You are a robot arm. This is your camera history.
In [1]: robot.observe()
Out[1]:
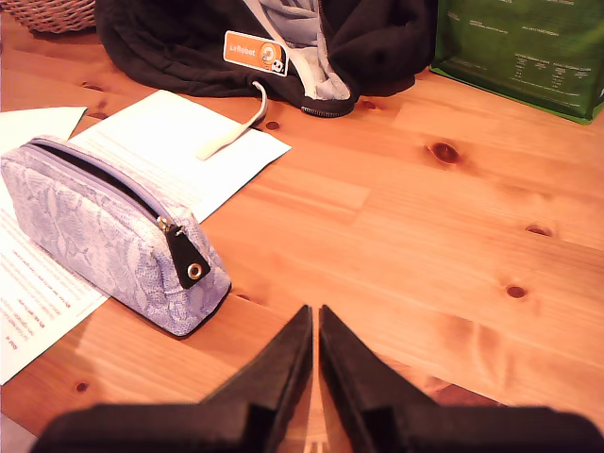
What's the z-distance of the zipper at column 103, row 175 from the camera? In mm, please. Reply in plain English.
About 278mm from the camera.
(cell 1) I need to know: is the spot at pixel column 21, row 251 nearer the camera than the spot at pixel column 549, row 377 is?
No
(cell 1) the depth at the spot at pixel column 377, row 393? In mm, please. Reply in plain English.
Maybe 82mm.
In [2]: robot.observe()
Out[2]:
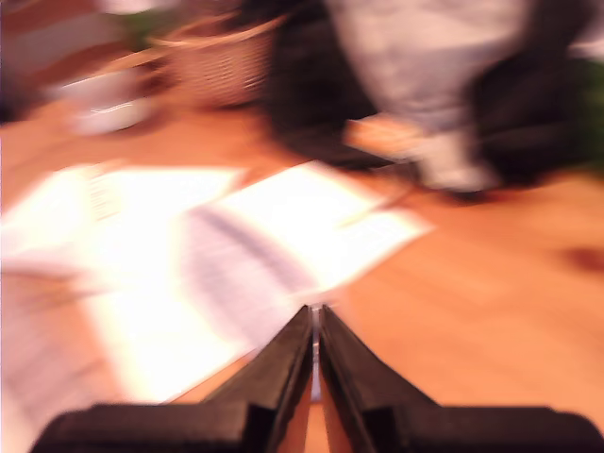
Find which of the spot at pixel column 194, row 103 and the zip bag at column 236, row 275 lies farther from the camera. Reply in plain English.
The farther one is the spot at pixel column 194, row 103.
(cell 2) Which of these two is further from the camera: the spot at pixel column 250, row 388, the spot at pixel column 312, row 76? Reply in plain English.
The spot at pixel column 312, row 76, by depth.
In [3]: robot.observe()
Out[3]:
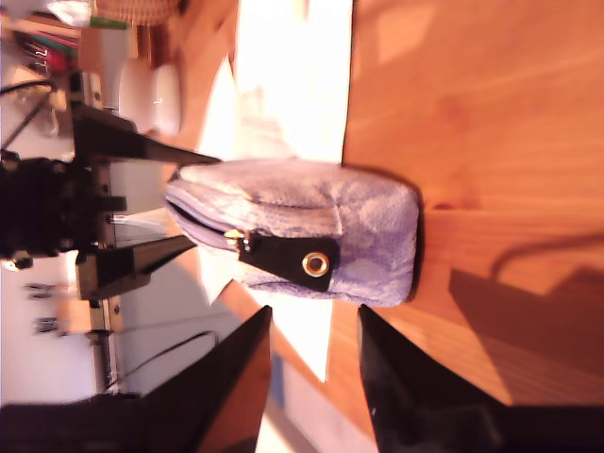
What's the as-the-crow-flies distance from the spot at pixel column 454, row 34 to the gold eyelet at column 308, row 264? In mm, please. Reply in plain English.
About 108mm, straight-line.
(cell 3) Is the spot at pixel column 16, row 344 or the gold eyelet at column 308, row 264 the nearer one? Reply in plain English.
The gold eyelet at column 308, row 264, by the look of it.
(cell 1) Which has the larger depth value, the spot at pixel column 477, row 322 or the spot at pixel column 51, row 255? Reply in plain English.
The spot at pixel column 51, row 255 is the more distant one.
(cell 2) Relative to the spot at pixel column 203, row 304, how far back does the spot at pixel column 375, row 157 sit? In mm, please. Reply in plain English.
Just about 123mm.
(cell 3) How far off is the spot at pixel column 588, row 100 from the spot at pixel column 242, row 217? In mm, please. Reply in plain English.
About 123mm, straight-line.
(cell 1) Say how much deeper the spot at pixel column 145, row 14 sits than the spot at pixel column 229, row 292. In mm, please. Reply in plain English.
The spot at pixel column 145, row 14 sits 224mm further back.
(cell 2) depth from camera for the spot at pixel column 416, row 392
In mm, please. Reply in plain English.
Looks like 82mm.
